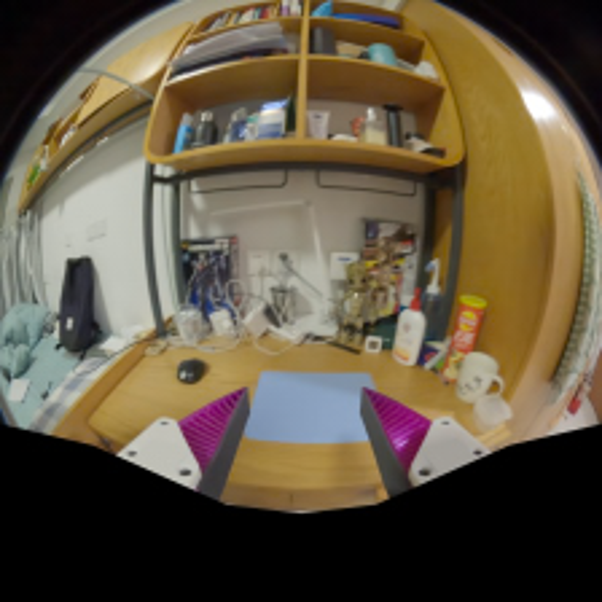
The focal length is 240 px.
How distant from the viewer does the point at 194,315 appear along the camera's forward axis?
67.7 cm

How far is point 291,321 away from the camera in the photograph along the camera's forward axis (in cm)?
77.9

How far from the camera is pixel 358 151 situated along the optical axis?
1.491ft

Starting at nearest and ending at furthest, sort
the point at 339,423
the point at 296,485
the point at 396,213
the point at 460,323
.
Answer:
the point at 296,485
the point at 339,423
the point at 460,323
the point at 396,213

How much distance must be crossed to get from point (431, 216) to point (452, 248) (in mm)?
183

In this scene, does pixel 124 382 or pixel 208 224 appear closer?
pixel 124 382

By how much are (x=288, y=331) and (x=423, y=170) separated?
0.614 meters

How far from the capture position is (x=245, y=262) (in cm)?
80.2

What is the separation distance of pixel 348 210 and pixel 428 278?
14.43 inches

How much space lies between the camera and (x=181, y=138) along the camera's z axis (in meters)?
0.474

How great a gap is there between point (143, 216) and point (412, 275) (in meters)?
0.867

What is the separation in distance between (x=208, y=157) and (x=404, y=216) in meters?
0.643

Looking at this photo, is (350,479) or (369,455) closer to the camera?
(350,479)

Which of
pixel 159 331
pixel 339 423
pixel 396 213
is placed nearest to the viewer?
pixel 339 423

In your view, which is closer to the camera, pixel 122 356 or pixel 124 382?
pixel 124 382

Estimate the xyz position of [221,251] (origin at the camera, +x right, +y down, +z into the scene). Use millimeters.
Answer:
(-256, -157, 715)

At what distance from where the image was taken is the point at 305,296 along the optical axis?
836 millimetres

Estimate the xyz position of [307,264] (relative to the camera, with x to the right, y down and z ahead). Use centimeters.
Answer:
(2.1, -12.1, 79.9)

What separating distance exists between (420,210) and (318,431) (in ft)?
2.466

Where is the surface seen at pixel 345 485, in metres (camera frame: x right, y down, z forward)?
(0.066, 0.278, 0.266)

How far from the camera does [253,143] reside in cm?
42.8

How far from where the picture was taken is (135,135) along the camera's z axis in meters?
0.615

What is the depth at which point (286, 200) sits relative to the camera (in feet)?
2.386
